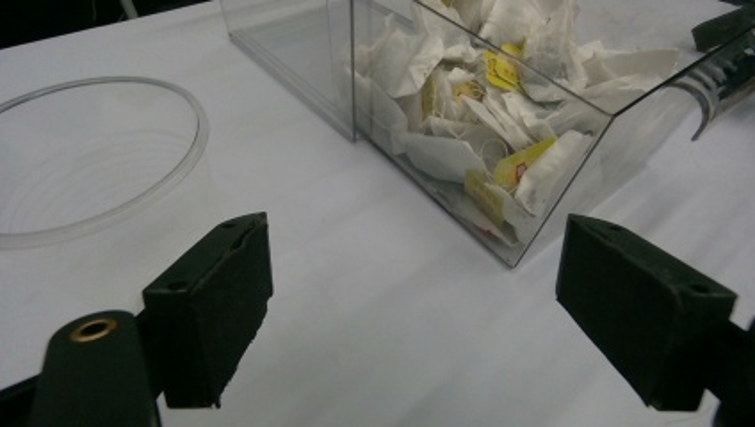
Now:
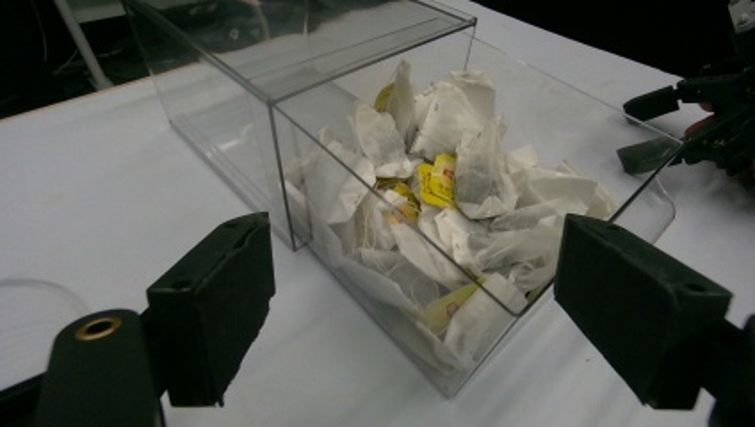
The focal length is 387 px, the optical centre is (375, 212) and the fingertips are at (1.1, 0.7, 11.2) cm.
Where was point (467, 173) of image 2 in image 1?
[536, 55]
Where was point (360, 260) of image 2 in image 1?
[428, 130]
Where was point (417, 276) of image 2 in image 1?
[486, 141]
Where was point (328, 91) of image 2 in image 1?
out of view
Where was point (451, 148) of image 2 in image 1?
[517, 38]
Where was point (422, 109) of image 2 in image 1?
[488, 1]
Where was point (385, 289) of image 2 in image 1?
[453, 153]
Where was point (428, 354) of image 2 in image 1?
[490, 224]
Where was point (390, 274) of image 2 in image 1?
[460, 138]
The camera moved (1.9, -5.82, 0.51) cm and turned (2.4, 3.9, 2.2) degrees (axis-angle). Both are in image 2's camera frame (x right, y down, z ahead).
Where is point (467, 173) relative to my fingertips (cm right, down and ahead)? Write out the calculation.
Same point in image 1: (536, 55)
Lens distortion: small
Corrected for the turn = (536, 55) rotated by (-2.4, -3.9, -2.2) degrees = (498, 72)
Shift in y = 72 - 173 = -101 px
Pixels from centre = 72 - 212 = -140 px
Depth = (focal length * move down - pixels from centre * move ahead) / shift = (387 * (-5.82) - (-140) * 0.51) / (-101) = (-2252.34 - (-71.4)) / (-101) = -2180.94 / (-101) = 21.6 cm
Right of the camera = (x - centre x) * depth / focal length = (467 - 375) * 21.6 / 387 = 5.1 cm
Down from the camera = (y - centre y) * depth / focal length = (173 - 212) * 21.6 / 387 = -2.2 cm
Offset = (right, down, depth) - fingertips = (5.1, -2.2, 21.6) - (1.1, 0.7, 11.2) = (4.0, -2.9, 10.4) cm
Would closing now pinch that exact spot? no
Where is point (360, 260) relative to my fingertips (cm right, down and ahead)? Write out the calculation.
Same point in image 1: (428, 130)
Lens distortion: small
Corrected for the turn = (428, 130) rotated by (-2.4, -3.9, -2.2) degrees = (398, 146)
Shift in y = 146 - 260 = -114 px
Pixels from centre = 146 - 212 = -66 px
Depth = (focal length * move down - pixels from centre * move ahead) / shift = (387 * (-5.82) - (-66) * 0.51) / (-114) = (-2252.34 - (-33.66)) / (-114) = -2218.68 / (-114) = 19.5 cm
Right of the camera = (x - centre x) * depth / focal length = (360 - 375) * 19.5 / 387 = -0.8 cm
Down from the camera = (y - centre y) * depth / focal length = (260 - 212) * 19.5 / 387 = 2.4 cm
Offset = (right, down, depth) - fingertips = (-0.8, 2.4, 19.5) - (1.1, 0.7, 11.2) = (-1.9, 1.7, 8.3) cm
Would closing now pinch that exact spot? no
